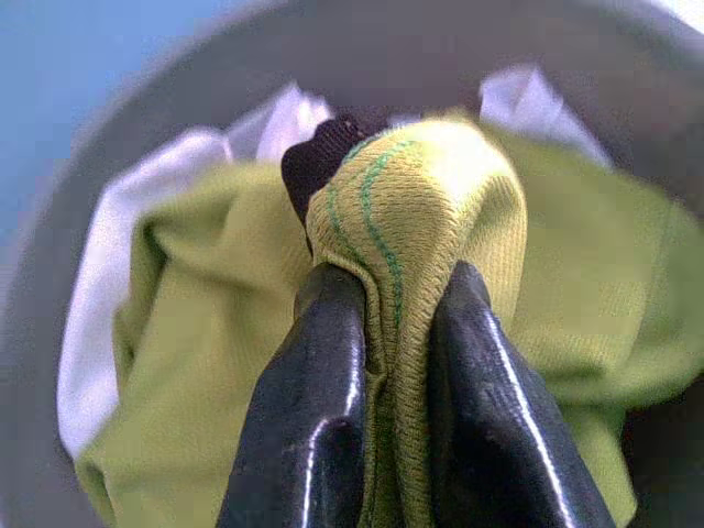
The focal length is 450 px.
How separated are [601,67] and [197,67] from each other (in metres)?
0.196

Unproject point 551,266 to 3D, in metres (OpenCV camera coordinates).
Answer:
(0.063, 0.000, 0.147)

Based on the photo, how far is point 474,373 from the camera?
61 millimetres

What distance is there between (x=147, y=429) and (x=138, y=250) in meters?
0.061

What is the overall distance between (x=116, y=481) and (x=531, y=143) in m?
0.201

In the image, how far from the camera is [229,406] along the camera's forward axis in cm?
11.6

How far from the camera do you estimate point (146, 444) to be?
124mm

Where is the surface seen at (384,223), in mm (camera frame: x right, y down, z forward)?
(4, -8, 78)

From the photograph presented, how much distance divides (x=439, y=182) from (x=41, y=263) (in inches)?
7.96

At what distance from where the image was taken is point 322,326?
0.066 m

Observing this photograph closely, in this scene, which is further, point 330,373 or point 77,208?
point 77,208

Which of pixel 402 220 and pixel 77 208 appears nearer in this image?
pixel 402 220

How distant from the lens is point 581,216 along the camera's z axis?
16.9cm

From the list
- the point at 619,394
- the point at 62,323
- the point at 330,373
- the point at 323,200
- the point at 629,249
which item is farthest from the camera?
the point at 62,323

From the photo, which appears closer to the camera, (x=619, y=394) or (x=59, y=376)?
(x=619, y=394)

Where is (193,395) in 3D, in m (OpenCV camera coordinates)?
(-0.044, 0.034, 0.119)

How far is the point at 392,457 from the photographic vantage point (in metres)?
0.073

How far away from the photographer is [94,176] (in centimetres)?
21.8

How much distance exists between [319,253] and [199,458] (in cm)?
7.1

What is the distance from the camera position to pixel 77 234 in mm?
215

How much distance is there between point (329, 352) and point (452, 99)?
0.231 metres

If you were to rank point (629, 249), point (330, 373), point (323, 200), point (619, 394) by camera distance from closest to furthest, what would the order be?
point (330, 373)
point (323, 200)
point (619, 394)
point (629, 249)

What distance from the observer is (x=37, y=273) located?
20.0 centimetres
